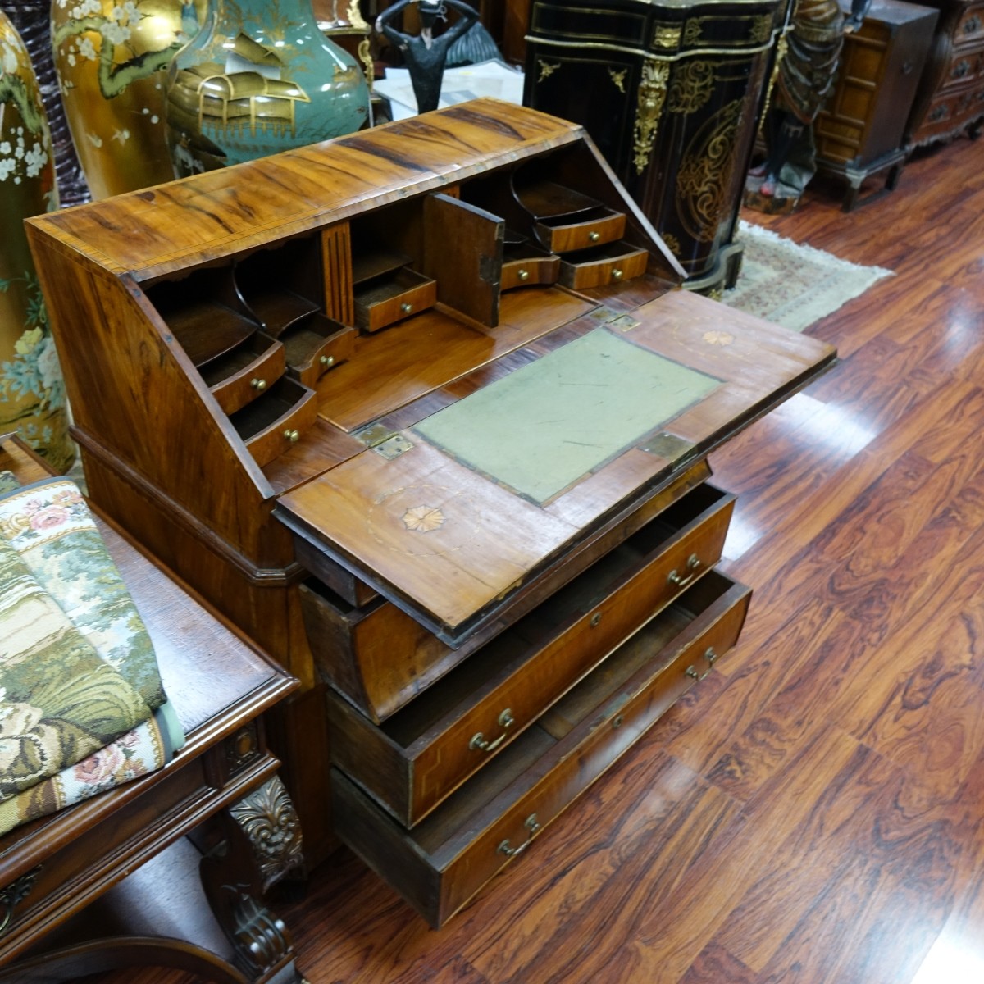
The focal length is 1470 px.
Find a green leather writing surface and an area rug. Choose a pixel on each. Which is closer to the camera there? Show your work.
Green leather writing surface: at (565, 414), depth ≈ 222.6 cm
Area rug: at (794, 280), depth ≈ 471.5 cm
Compare the depths: 222.6 < 471.5
Closer to the camera: green leather writing surface
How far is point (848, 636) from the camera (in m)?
3.149
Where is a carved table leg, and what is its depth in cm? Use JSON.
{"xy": [271, 831], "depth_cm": 211.9}
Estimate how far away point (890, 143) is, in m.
5.495
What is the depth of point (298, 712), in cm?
224.3
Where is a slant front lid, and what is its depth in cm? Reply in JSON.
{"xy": [543, 453], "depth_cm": 213.7}
